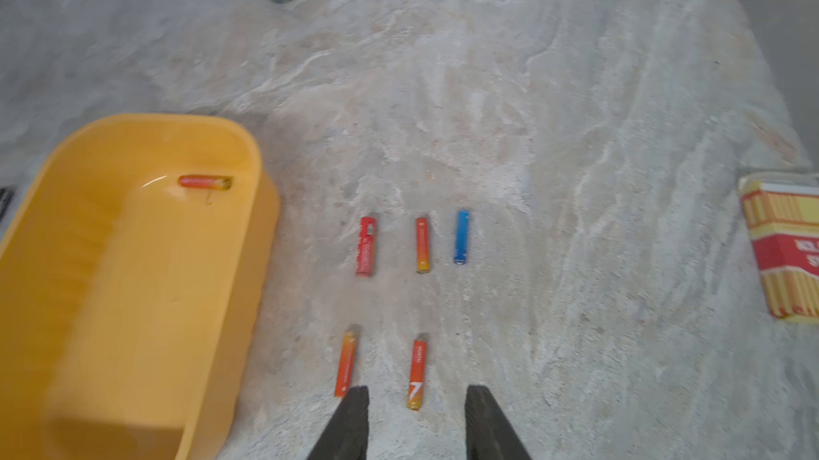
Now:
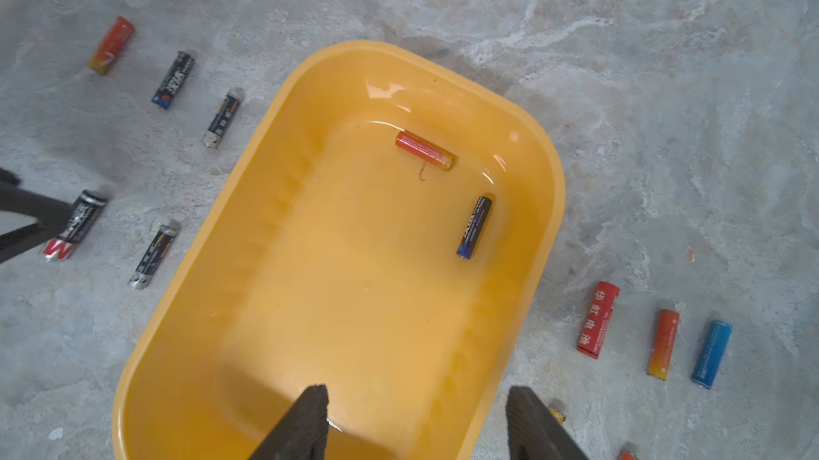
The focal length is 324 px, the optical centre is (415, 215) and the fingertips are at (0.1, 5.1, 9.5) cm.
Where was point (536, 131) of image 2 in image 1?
[235, 128]
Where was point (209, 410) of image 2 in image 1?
out of view
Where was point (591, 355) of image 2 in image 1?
[367, 275]
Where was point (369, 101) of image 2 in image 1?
[148, 163]
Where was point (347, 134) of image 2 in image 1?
[139, 194]
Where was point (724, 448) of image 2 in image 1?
[497, 304]
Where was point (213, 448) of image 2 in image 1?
out of view
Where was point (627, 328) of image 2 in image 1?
[396, 246]
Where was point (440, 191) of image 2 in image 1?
[223, 206]
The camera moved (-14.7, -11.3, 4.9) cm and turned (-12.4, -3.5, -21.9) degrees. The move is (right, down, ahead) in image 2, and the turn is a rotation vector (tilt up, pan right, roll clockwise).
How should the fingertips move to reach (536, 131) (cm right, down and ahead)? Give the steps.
Same point in image 1: (235, 128)
Lens distortion: small
Without the rotation = (235, 128) rotated by (12.4, 3.5, 21.9) degrees = (304, -12)
Parallax in x = 304 - 536 = -232 px
Pixels from centre = 304 - 415 = -111 px
Depth = (focal length * move right - pixels from centre * move ahead) / parallax = (324 * (-14.7) - (-111) * 4.9) / (-232) = (-4762.8 - (-543.9)) / (-232) = -4218.9 / (-232) = 18.2 cm
Right of the camera ≈ 6.8 cm
Down from the camera ≈ -4.4 cm
From the fingertips = (right, down, depth) - fingertips = (6.8, -4.4, 18.2) - (0.1, 5.1, 9.5) = (6.7, -9.5, 8.7) cm
Between the fingers? no
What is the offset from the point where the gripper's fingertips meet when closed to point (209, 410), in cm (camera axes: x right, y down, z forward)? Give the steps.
Same point in image 1: out of view, so can't triangulate
Estimated depth ≈ 21.1 cm
Right of the camera ≈ -13.4 cm
Down from the camera ≈ 11.9 cm
From the fingertips = (right, down, depth) - fingertips = (-13.4, 11.9, 21.1) - (0.1, 5.1, 9.5) = (-13.5, 6.8, 11.6) cm
Between the fingers? no
